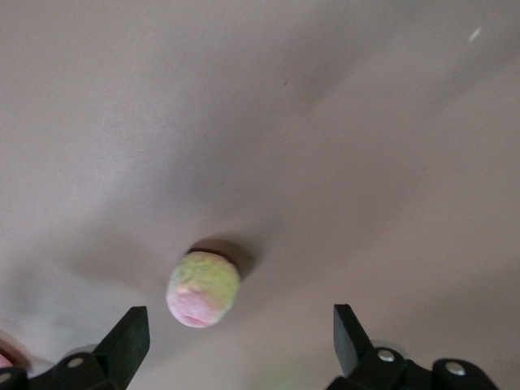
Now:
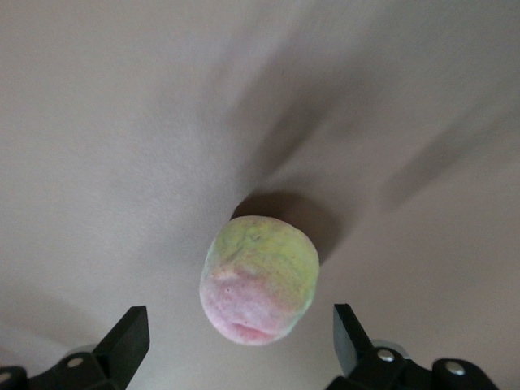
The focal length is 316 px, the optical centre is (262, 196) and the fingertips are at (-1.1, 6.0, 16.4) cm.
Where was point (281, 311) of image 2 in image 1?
[212, 311]
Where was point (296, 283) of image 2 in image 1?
[222, 296]
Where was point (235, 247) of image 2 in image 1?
[189, 274]
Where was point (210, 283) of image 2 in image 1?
[173, 294]
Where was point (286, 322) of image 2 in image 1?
[214, 317]
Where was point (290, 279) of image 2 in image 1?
[219, 294]
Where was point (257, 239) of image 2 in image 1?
[203, 270]
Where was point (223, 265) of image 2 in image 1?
[182, 284]
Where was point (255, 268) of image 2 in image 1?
[199, 287]
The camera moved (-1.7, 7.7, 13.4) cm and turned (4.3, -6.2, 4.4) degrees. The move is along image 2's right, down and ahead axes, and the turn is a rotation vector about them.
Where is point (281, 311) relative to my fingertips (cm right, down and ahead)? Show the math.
In image 1: (212, 311)
Lens distortion: small
Corrected for the turn = (212, 311) rotated by (-4.3, 6.2, -4.4) degrees = (256, 340)
Parallax in y = 340 - 311 = 29 px
Pixels from centre = 340 - 196 = 144 px
Depth = (focal length × move down - pixels from centre × move ahead) / parallax = (316 × 7.7 - 144 × 13.4) / 29 = (2433.2 - 1929.6) / 29 = 503.6 / 29 = 17.4 cm
Right of the camera = (x - centre x) × depth / focal length = (281 - 262) × 17.4 / 316 = 1.0 cm
Down from the camera = (y - centre y) × depth / focal length = (311 - 196) × 17.4 / 316 = 6.3 cm
From the fingertips = (right, down, depth) - fingertips = (1.0, 6.3, 17.4) - (-1.1, 6.0, 16.4) = (2.1, 0.3, 1.0) cm
Is that point where the fingertips would close? maybe
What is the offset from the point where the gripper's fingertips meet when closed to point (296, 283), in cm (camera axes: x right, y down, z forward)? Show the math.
In image 1: (222, 296)
Lens distortion: small
Corrected for the turn = (222, 296) rotated by (-4.3, 6.2, -4.4) degrees = (265, 324)
Parallax in y = 324 - 283 = 41 px
Pixels from centre = 324 - 196 = 128 px
Depth = (focal length × move down - pixels from centre × move ahead) / parallax = (316 × 7.7 - 128 × 13.4) / 41 = (2433.2 - 1715.2) / 41 = 718 / 41 = 17.5 cm
Right of the camera = (x - centre x) × depth / focal length = (296 - 262) × 17.5 / 316 = 1.9 cm
Down from the camera = (y - centre y) × depth / focal length = (283 - 196) × 17.5 / 316 = 4.8 cm
From the fingertips = (right, down, depth) - fingertips = (1.9, 4.8, 17.5) - (-1.1, 6.0, 16.4) = (3.0, -1.2, 1.1) cm
Is that point where the fingertips would close? maybe
